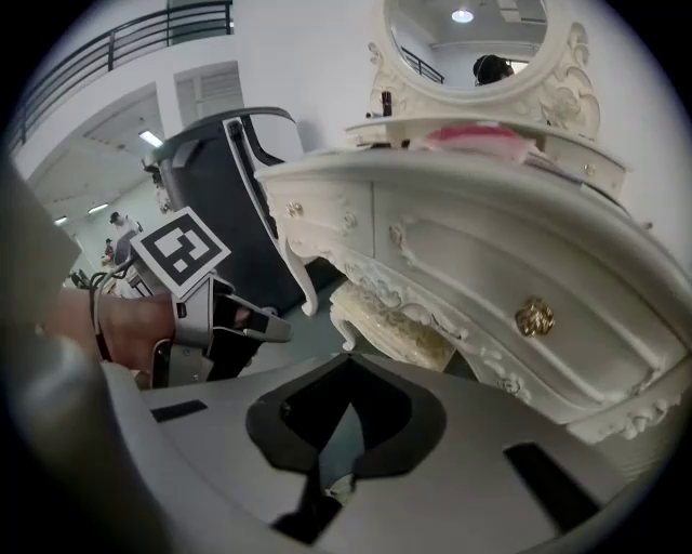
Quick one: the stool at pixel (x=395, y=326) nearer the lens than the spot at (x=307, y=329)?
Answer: yes
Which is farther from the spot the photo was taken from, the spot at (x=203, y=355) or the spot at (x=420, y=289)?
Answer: the spot at (x=420, y=289)
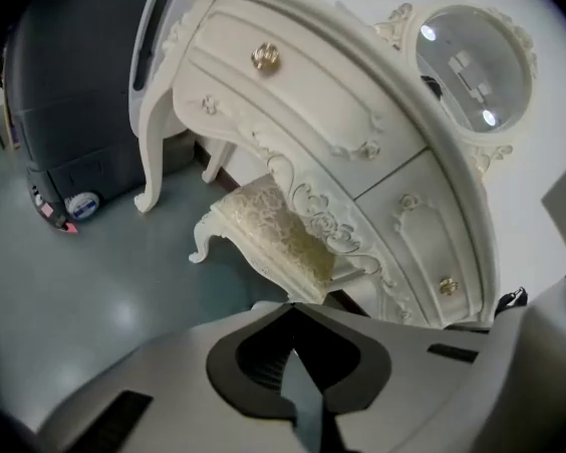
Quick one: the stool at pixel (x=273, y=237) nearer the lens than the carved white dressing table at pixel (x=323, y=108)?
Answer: no
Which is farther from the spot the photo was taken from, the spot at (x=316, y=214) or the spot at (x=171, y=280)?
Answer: the spot at (x=171, y=280)
